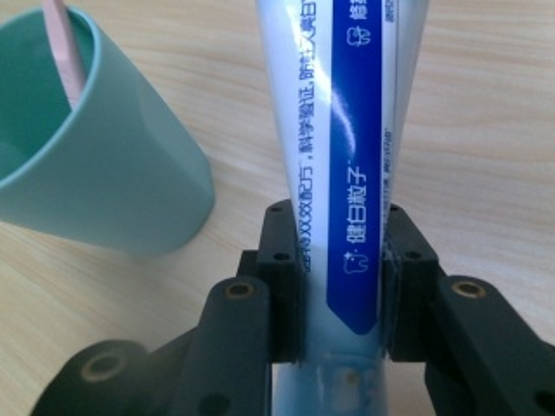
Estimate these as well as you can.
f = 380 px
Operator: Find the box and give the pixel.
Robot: I don't see the box anywhere in the frame.
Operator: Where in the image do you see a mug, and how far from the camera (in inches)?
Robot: (x=61, y=148), 4.8 in
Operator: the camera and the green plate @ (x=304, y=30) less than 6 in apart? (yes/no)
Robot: I can't spot any green plate.
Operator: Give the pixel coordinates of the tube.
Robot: (x=344, y=148)
